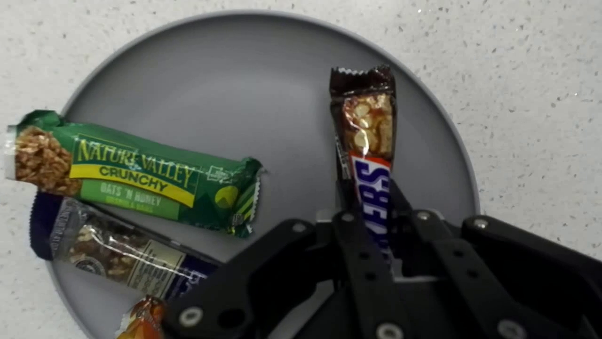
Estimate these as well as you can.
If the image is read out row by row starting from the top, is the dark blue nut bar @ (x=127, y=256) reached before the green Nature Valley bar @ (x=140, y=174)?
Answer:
No.
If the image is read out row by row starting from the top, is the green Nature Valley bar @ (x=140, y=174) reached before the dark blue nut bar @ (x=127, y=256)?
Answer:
Yes.
